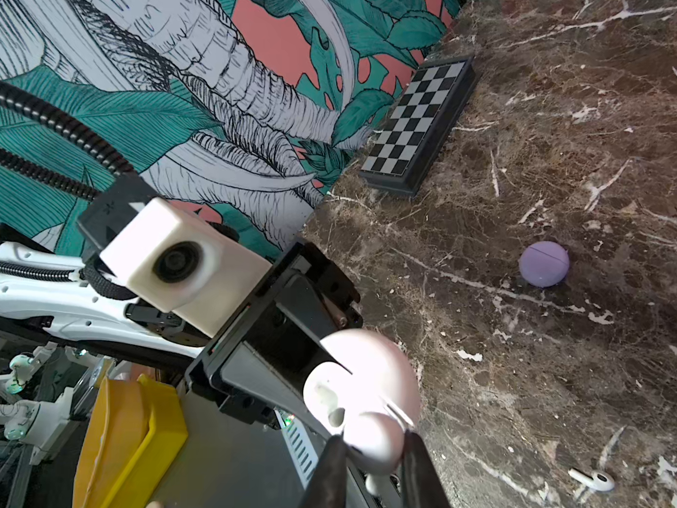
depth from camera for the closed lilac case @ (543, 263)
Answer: About 0.339 m.
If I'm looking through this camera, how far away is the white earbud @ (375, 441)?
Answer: The camera is 0.083 m from the white earbud @ (375, 441).
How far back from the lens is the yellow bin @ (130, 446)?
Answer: Depth: 0.605 m.
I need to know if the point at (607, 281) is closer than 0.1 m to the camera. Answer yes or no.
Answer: no
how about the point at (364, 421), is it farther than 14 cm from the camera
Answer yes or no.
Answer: no
